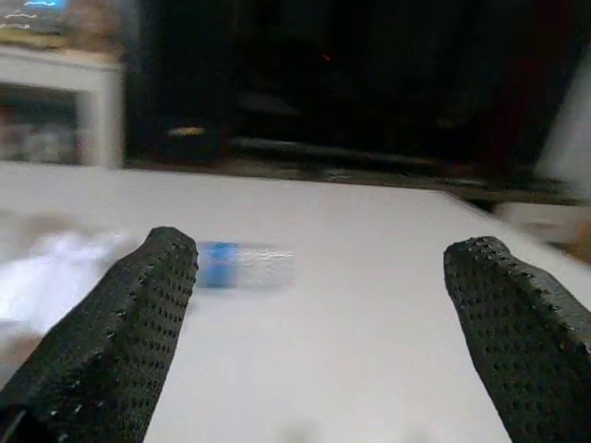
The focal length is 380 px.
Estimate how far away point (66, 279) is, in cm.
26.2
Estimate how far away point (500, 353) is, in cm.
7.7
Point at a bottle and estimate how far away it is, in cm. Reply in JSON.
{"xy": [228, 265], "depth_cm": 38.9}
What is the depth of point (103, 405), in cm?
5.7
